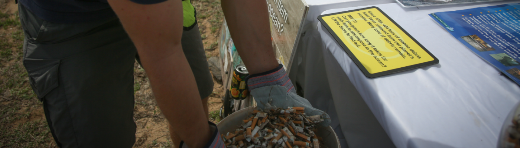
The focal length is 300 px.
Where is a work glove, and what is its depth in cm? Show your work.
Pixel: (279, 93)
Edges: (247, 76), (330, 120)
Span in pixels = sqrt((330 - 247)**2 + (120 - 76)**2) = 94 px
Physical span ~ 25.4 cm
Depth = focal length * physical span / span in pixels = 300 * 25.4 / 94 = 81.1 cm
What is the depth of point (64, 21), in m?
0.739
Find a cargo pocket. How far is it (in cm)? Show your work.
Pixel: (44, 78)
Edges: (36, 94), (51, 61)
Span in pixels = sqrt((51 - 36)**2 + (94 - 61)**2) = 36 px
Physical span ~ 9.2 cm
Depth = focal length * physical span / span in pixels = 300 * 9.2 / 36 = 76.7 cm
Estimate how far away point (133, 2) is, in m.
0.493
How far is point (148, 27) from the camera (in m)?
0.510
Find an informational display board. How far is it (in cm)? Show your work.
Pixel: (376, 41)
Edges: (319, 16), (438, 62)
Span in pixels = sqrt((438 - 319)**2 + (62 - 16)**2) = 128 px
Physical span ~ 33.4 cm
Depth = focal length * physical span / span in pixels = 300 * 33.4 / 128 = 78.3 cm
